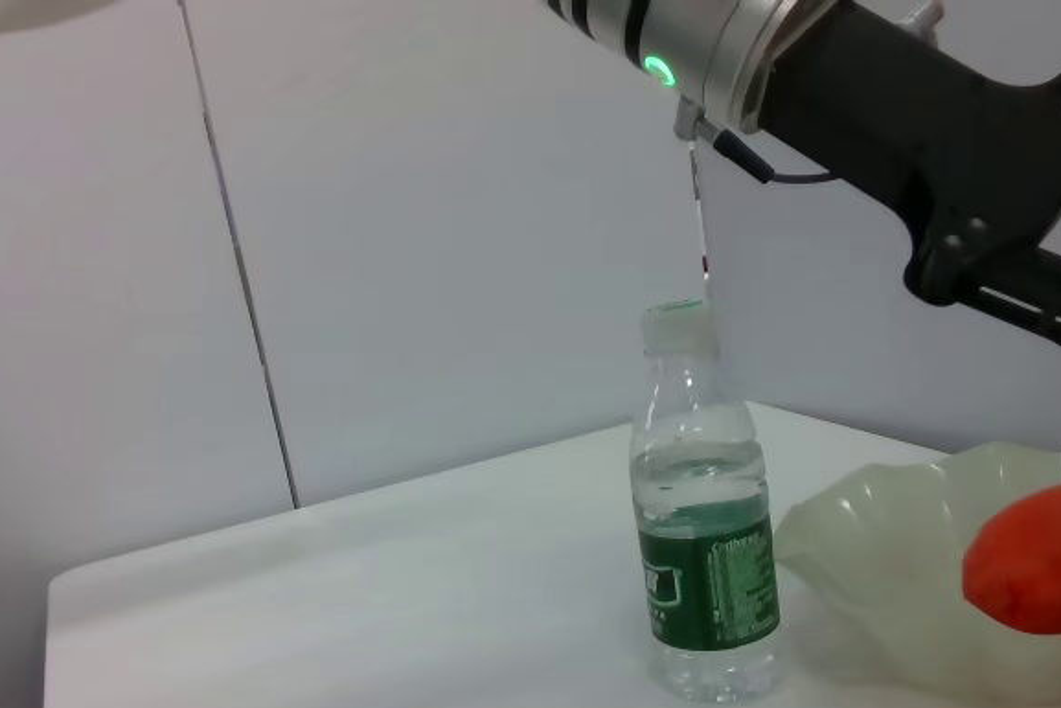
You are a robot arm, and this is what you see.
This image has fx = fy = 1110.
the bottle length estimate: 177 millimetres
the bottle depth value: 474 millimetres
grip width for the bottle: 57 millimetres
